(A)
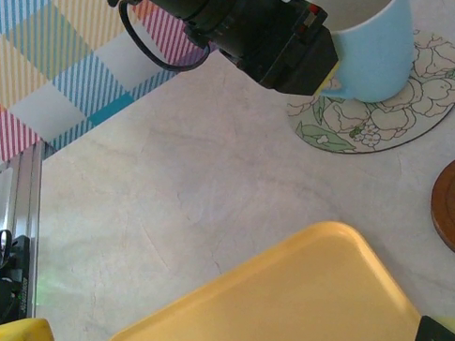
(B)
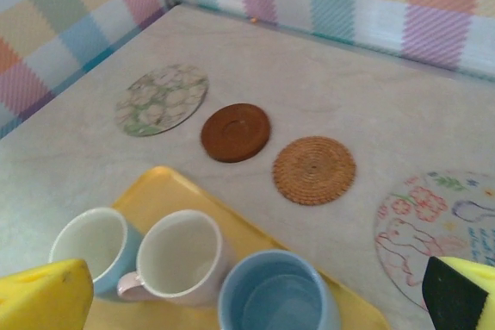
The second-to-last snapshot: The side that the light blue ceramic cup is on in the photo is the right.
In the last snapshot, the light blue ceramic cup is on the left.
